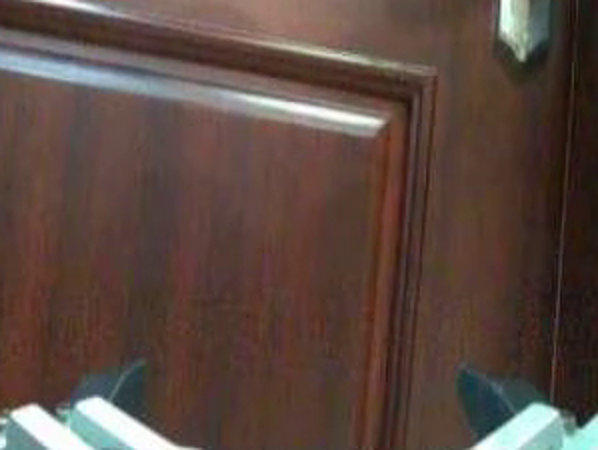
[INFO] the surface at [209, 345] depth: 49.2 cm
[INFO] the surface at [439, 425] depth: 51.5 cm
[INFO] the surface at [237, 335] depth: 49.5 cm
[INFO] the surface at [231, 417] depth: 49.5 cm
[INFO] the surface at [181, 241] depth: 48.9 cm
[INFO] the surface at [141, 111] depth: 48.4 cm
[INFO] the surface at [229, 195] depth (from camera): 49.4 cm
